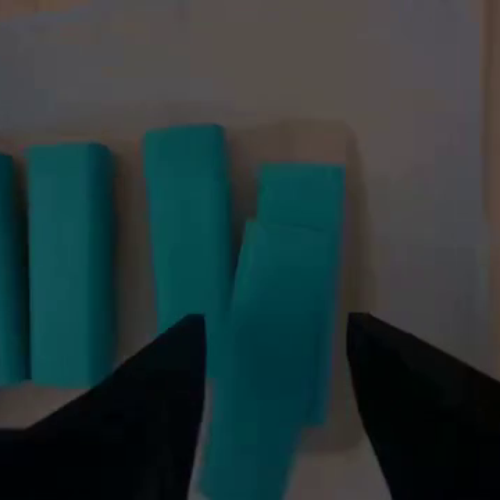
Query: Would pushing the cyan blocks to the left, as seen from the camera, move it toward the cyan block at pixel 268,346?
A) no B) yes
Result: A
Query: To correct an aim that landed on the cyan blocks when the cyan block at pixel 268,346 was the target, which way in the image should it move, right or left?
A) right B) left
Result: A
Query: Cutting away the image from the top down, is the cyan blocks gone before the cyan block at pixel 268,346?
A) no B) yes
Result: B
